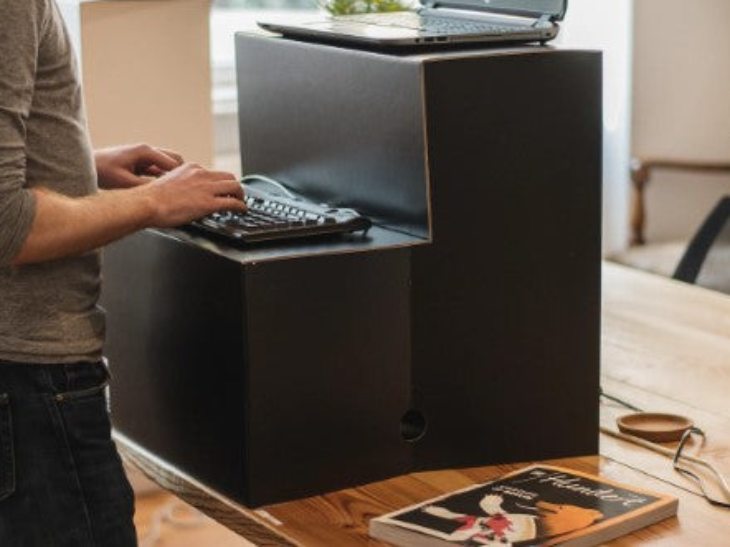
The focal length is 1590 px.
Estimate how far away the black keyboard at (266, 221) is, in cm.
175.0
